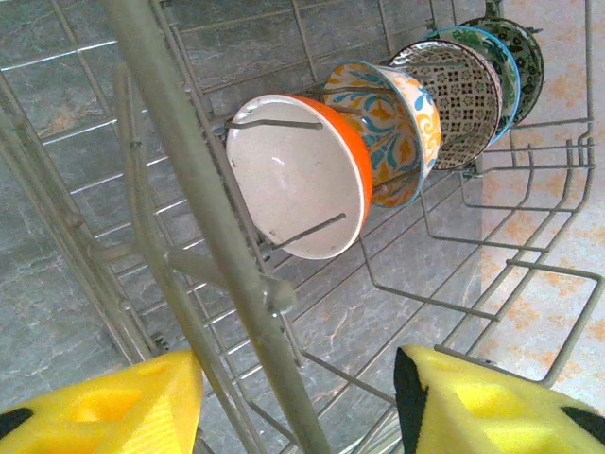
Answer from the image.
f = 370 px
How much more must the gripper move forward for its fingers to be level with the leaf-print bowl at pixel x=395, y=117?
26.0 cm.
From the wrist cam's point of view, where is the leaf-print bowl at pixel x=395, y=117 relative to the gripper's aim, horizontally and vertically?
7.9 cm to the right; 1.8 cm up.
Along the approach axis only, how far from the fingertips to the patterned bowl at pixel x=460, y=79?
26.8 cm.
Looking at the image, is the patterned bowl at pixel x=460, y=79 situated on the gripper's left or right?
Right.
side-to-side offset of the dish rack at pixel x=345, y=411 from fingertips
5.0 cm to the right.
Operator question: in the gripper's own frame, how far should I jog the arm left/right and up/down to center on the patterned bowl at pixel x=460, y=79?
13.3 cm to the right; 4.9 cm up.
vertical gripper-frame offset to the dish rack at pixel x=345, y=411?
30.1 cm down.
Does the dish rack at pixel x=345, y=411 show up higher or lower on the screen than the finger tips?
Lower.
